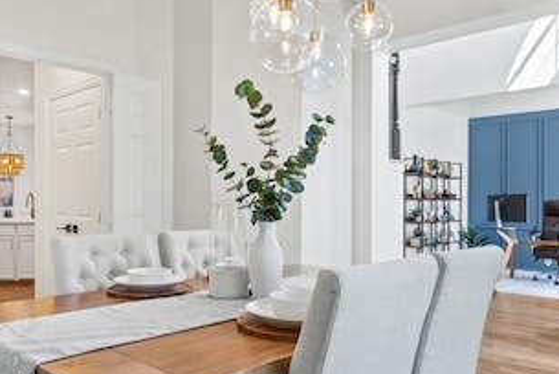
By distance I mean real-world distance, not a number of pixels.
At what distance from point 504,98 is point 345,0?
5196mm

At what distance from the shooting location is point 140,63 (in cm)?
382

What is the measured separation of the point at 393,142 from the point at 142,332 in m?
5.97

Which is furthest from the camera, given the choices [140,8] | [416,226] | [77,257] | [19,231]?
[416,226]

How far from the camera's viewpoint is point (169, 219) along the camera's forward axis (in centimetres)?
396

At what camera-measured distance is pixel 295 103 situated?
390cm

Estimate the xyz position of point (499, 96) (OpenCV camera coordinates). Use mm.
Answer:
(3408, -1417, 8477)

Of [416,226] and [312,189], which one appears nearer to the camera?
[312,189]

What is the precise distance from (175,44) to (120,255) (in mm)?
2238

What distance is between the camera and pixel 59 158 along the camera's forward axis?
4.24 metres

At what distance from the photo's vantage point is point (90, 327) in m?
1.48

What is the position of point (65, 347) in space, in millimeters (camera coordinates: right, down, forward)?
(-569, 423, 1291)

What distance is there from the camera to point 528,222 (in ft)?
28.3

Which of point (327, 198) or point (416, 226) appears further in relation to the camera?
point (416, 226)

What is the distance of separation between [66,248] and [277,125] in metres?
2.11

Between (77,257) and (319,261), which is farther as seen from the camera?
(319,261)

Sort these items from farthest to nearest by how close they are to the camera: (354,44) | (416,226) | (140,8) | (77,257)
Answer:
(416,226) > (140,8) > (354,44) > (77,257)

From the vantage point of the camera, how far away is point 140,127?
3785 mm

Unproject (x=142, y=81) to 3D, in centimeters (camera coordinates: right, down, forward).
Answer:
(-104, -79, 377)

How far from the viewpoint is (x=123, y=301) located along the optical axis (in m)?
1.84

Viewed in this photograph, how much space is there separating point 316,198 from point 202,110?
1083 millimetres

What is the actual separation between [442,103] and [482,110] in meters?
1.62

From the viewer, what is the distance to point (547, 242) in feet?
24.7
